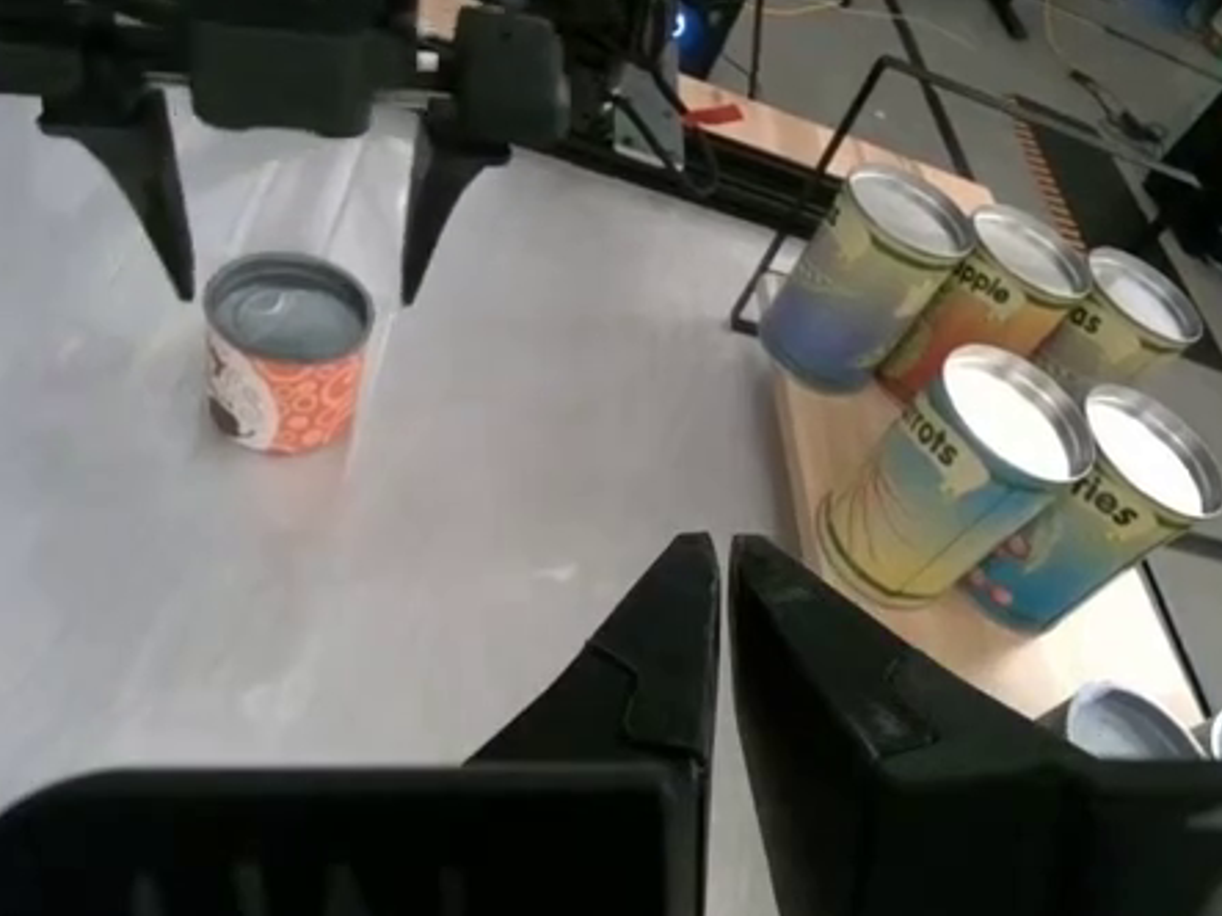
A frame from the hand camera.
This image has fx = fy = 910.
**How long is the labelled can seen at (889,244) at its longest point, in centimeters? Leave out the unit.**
11.3

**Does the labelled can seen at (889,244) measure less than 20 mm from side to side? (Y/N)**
N

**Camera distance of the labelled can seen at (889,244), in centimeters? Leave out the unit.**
40.7

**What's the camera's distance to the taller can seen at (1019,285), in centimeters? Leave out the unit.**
42.3

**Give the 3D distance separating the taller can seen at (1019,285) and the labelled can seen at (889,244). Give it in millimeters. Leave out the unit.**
69

